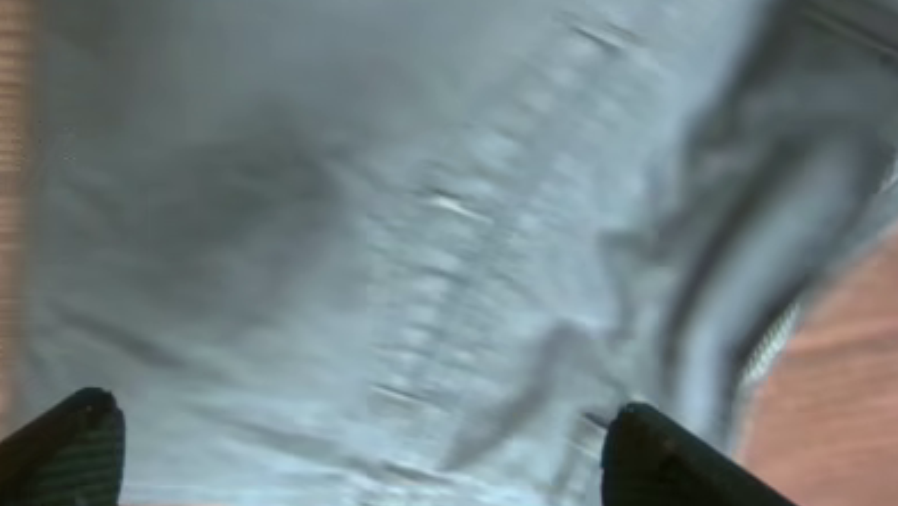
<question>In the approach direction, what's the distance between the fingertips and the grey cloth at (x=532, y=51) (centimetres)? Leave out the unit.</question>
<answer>15.9</answer>
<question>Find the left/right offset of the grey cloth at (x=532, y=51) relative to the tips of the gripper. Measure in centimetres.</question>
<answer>right: 5.2</answer>
